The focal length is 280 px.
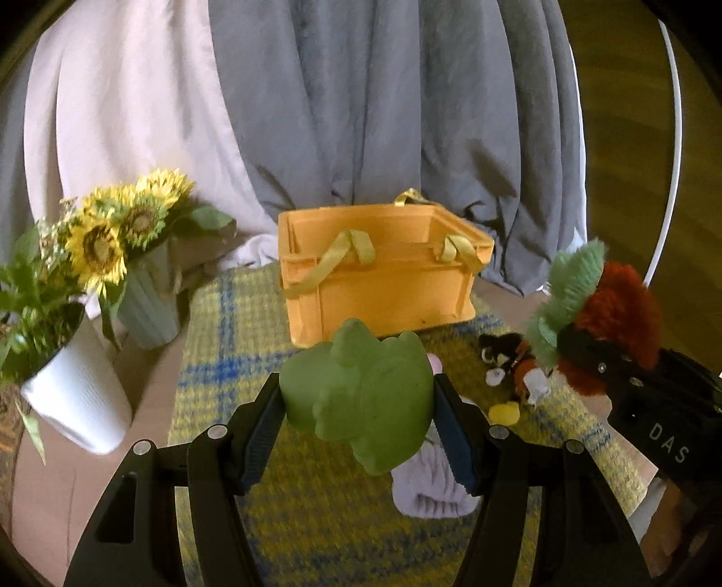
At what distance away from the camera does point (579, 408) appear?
0.870 ft

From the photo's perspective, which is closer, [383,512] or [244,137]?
[383,512]

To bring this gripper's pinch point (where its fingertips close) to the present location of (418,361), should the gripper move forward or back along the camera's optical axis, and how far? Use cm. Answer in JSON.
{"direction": "back", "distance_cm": 3.4}

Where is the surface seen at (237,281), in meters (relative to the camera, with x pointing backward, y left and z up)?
(-0.466, 0.217, 0.045)

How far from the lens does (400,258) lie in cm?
32.4

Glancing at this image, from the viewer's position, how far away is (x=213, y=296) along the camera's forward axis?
0.432 meters

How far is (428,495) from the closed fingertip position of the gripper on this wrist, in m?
0.133

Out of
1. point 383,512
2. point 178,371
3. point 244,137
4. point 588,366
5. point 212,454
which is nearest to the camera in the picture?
point 212,454

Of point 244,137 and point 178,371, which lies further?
point 244,137

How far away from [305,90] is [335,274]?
31.9 cm

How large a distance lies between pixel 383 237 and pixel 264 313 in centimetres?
24.4

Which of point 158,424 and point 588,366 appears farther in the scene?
point 158,424

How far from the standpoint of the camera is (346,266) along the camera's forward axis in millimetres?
307

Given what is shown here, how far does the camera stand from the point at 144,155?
315 mm

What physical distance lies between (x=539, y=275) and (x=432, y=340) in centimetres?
29.7

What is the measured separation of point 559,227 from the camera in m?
0.416

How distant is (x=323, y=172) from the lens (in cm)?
43.7

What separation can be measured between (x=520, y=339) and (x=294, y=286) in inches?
11.27

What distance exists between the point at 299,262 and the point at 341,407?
0.234 meters

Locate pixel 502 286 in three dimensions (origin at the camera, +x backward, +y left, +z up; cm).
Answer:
(-52.4, -30.3, 4.4)

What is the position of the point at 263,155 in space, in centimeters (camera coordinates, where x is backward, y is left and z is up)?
(-40.5, 16.2, 26.1)

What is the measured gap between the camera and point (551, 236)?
416 mm

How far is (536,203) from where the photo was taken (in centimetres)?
41.5

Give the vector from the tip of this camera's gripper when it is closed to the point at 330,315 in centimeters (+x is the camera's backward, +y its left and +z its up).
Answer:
(-22.5, 3.5, 2.4)

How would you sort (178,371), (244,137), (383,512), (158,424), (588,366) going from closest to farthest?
1. (588,366)
2. (383,512)
3. (158,424)
4. (178,371)
5. (244,137)

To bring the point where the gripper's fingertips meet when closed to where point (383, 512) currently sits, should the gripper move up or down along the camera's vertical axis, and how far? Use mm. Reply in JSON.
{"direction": "down", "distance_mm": 147}

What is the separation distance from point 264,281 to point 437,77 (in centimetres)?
50.6
